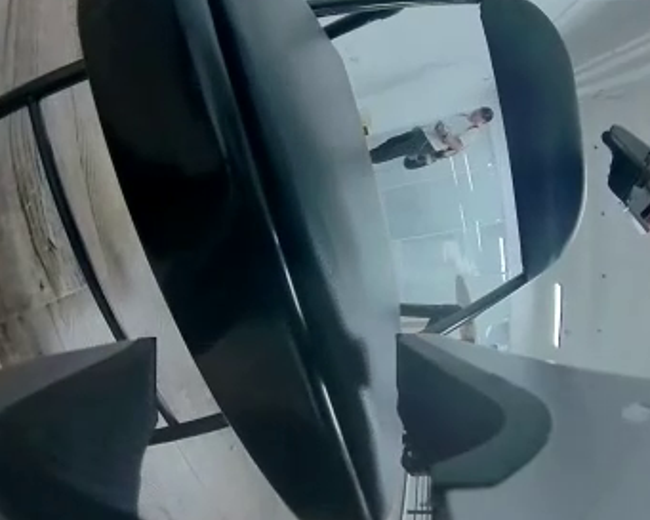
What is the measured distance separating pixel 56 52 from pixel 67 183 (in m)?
0.233

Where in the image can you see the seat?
(201, 159)

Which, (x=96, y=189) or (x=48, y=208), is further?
(x=96, y=189)

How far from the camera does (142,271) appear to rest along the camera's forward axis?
468 millimetres

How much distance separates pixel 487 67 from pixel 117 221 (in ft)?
12.516

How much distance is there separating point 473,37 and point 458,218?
3440mm

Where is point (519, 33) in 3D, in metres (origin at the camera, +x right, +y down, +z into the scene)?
(0.290, -0.298, 0.295)

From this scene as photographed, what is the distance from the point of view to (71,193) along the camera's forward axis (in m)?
0.330

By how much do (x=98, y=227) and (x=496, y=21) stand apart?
0.678 meters

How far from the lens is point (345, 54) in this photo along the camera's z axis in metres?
1.783

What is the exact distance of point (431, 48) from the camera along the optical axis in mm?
1899

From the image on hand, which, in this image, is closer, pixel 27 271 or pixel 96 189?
pixel 27 271

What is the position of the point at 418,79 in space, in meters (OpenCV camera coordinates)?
(1.070, -1.891, 2.685)

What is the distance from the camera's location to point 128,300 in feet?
1.427

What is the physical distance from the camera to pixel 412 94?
328.7cm

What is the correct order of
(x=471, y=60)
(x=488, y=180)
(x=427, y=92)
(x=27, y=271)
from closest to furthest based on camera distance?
(x=27, y=271)
(x=471, y=60)
(x=427, y=92)
(x=488, y=180)

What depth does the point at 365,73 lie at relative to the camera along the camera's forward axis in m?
2.243

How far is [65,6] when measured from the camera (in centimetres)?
25.3
